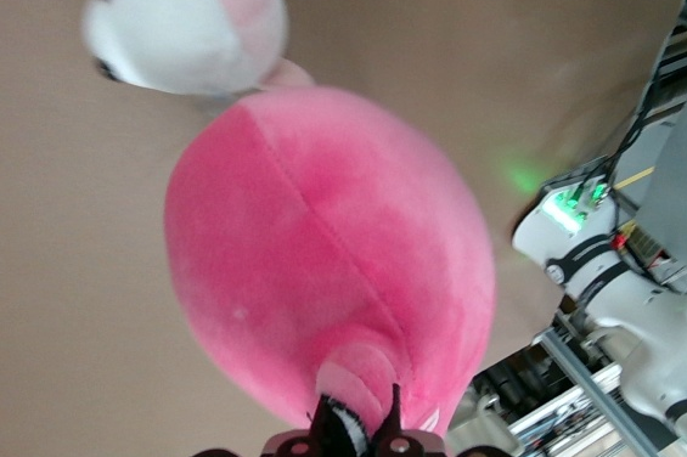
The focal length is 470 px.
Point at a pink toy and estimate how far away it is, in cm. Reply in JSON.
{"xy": [331, 249], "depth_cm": 16.2}
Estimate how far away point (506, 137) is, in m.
0.708
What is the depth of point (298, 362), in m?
0.158
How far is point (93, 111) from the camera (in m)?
0.402
